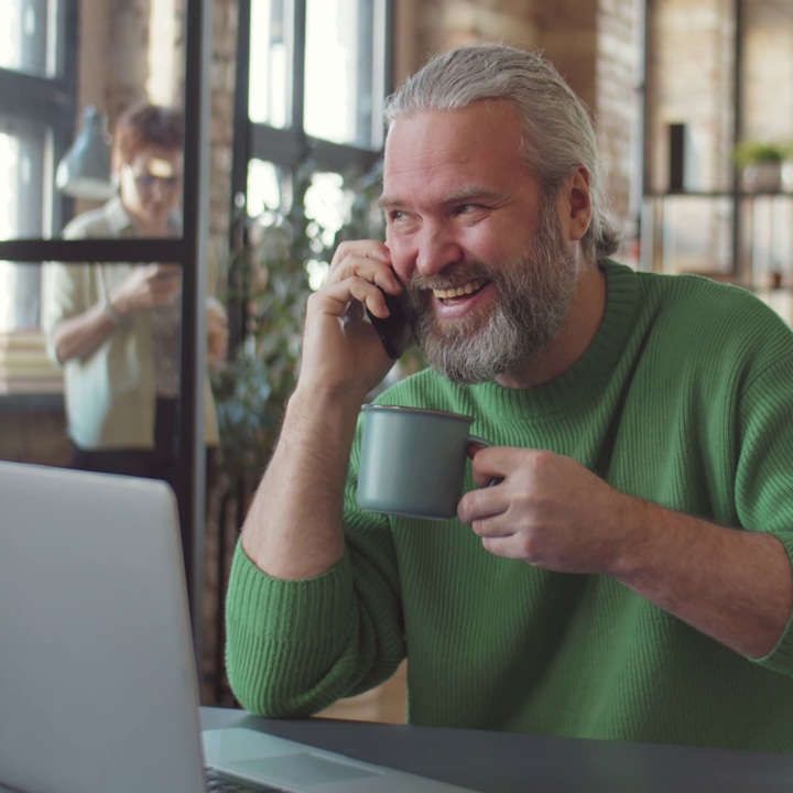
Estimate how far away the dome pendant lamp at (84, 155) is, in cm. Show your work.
Endpoints: (89, 105), (96, 201)
Physical span ≈ 15.2 cm
Span in pixels = √((96 - 89)² + (201 - 105)²) = 96 px
Focal length ≈ 1410 px
Distance = focal length · physical span / span in pixels = 1410 · 15.2 / 96 = 223.2 cm
